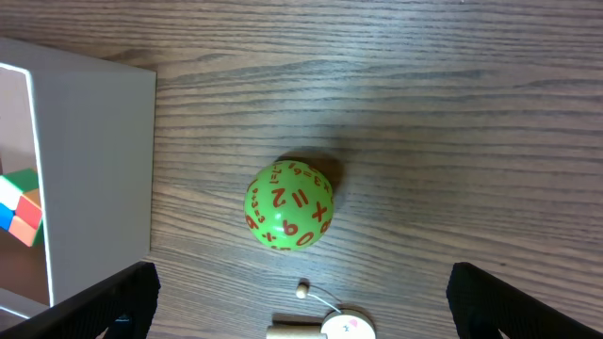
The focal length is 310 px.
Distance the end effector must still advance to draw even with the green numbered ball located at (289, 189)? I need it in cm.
The green numbered ball located at (289, 189) is 10.3 centimeters ahead.
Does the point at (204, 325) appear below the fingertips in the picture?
Yes.
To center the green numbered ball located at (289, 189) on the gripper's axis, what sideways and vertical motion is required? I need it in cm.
To center the green numbered ball located at (289, 189) on the tool axis, the gripper moves 0.6 centimeters to the left and 2.4 centimeters down.
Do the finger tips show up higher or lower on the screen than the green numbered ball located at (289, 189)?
The finger tips are lower in the frame.
